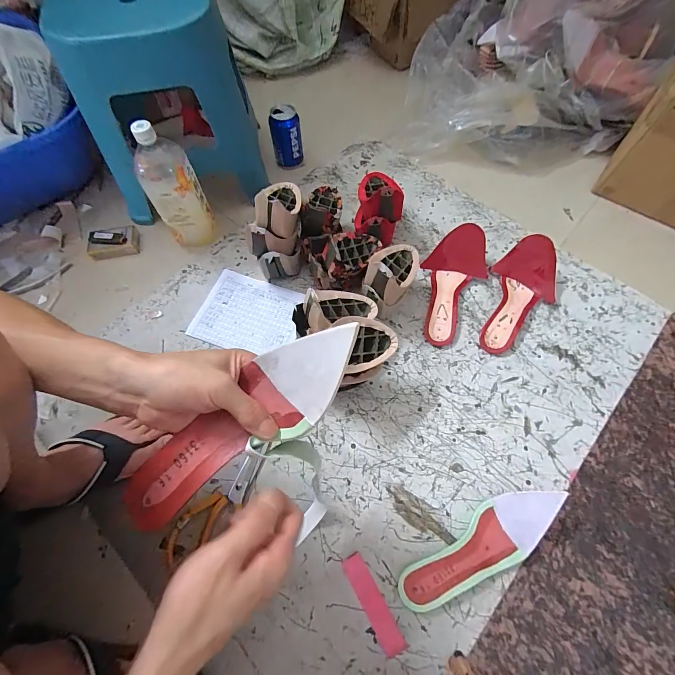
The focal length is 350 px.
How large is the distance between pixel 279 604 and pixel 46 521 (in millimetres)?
337

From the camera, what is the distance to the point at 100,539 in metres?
0.488

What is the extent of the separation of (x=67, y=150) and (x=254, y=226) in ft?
1.435

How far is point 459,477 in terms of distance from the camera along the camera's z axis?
0.521m

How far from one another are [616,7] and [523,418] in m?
0.939

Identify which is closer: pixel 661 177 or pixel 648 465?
pixel 648 465

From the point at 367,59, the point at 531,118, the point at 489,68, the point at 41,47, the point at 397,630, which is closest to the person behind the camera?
the point at 397,630

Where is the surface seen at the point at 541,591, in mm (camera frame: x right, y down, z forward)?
(268, 334, 455)

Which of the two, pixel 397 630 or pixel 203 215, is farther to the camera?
pixel 203 215

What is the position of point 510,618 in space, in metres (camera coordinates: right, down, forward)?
(0.222, 0.361, 0.445)

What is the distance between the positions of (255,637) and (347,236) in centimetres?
60.3

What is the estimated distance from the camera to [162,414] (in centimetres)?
28.1

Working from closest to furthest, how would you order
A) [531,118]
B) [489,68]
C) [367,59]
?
1. [531,118]
2. [489,68]
3. [367,59]

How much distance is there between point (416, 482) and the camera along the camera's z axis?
0.517m

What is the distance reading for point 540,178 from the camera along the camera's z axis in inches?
31.01

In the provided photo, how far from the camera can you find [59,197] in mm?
735

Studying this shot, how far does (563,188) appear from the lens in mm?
774

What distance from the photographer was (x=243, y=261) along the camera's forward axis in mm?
696

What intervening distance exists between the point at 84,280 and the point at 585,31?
1139mm

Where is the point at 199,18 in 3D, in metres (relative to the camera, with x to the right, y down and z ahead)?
(-0.216, -0.499, 0.541)

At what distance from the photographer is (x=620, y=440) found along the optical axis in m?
0.539

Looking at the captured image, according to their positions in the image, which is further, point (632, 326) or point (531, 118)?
point (531, 118)

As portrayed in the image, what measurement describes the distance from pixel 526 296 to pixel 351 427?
0.408m
